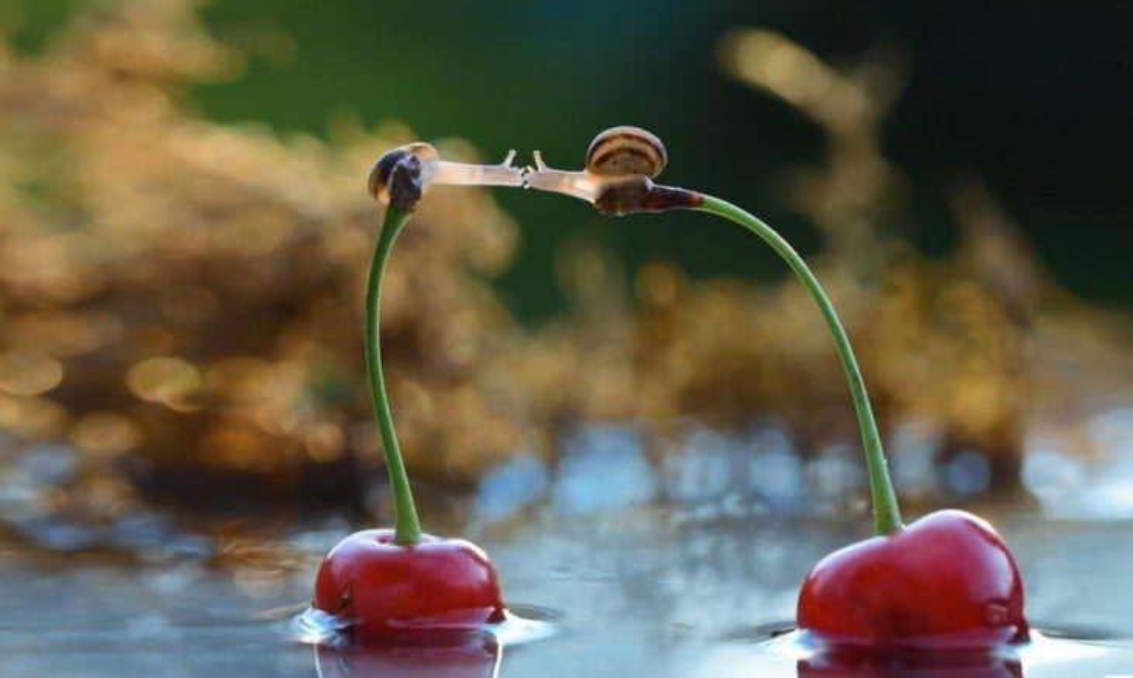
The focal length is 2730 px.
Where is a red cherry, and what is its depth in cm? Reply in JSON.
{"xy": [918, 590], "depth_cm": 27.8}
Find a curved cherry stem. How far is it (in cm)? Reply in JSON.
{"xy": [846, 352], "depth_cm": 29.0}
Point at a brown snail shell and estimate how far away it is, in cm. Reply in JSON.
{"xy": [626, 152], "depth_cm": 26.6}
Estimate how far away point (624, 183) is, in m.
0.27
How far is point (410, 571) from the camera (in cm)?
28.9
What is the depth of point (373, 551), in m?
0.29
